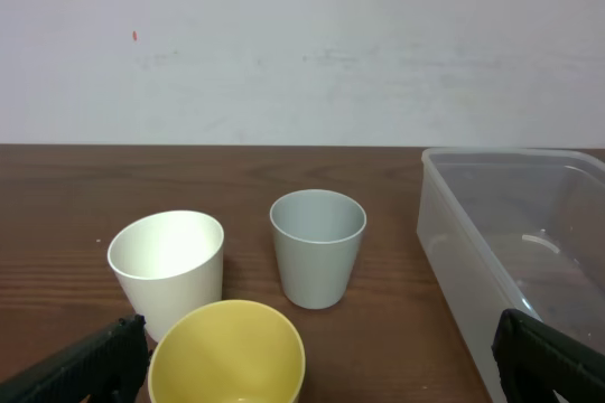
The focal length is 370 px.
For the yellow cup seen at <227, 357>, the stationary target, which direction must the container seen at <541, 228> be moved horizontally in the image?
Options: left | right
left
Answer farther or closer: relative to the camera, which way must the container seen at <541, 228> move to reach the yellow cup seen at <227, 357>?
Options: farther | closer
closer
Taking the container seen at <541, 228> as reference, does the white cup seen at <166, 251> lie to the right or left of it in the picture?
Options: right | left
left
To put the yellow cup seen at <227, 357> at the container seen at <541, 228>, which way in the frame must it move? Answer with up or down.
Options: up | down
up
